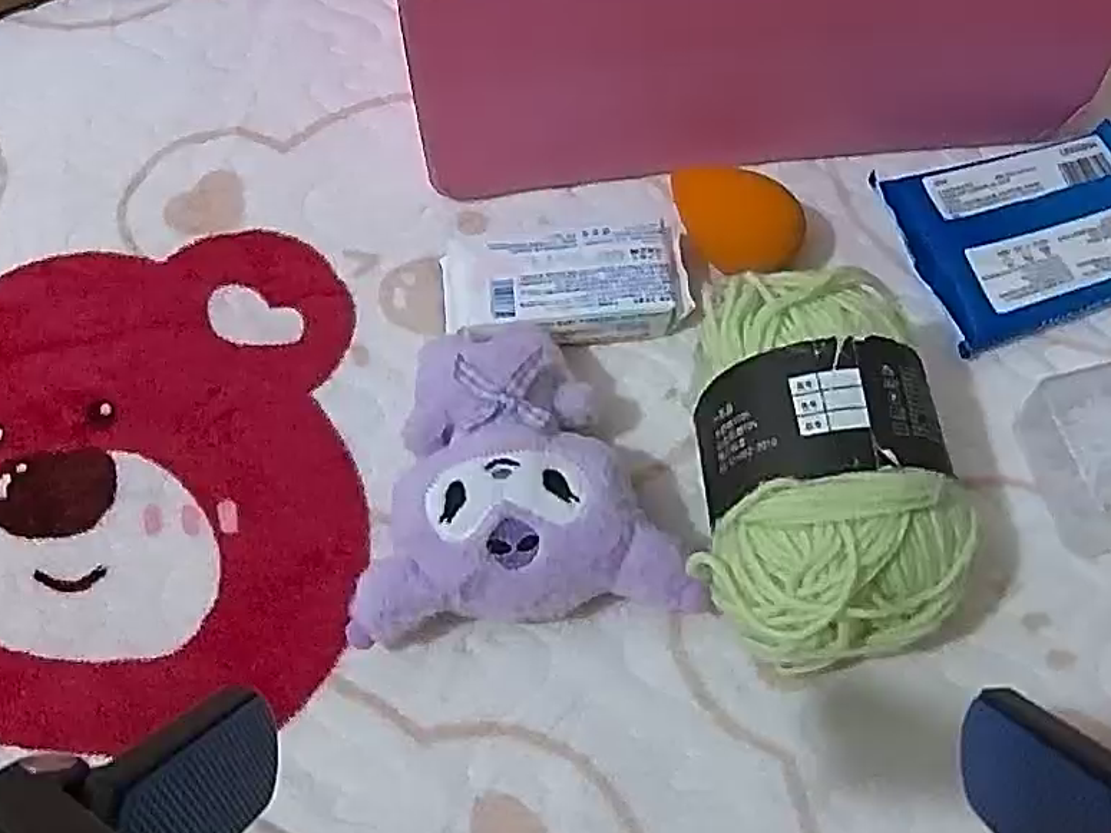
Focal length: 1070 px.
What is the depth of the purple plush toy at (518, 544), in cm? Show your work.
Real span ≈ 6.1 cm
Endpoints: (504, 421), (527, 621)
Span in pixels = √((527 − 504)² + (621 − 421)²) = 201 px
Distance from the camera = focal length × real span ÷ span in pixels = 1070 × 6.1 ÷ 201 = 32.5 cm
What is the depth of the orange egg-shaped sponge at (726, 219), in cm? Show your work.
Real span ≈ 4.5 cm
Endpoints: (680, 219), (804, 219)
Span in pixels = 804 − 680 = 124 px
Distance from the camera = focal length × real span ÷ span in pixels = 1070 × 4.5 ÷ 124 = 38.8 cm
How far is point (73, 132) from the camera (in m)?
0.42
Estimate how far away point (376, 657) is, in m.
0.32
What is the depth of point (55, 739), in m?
0.30
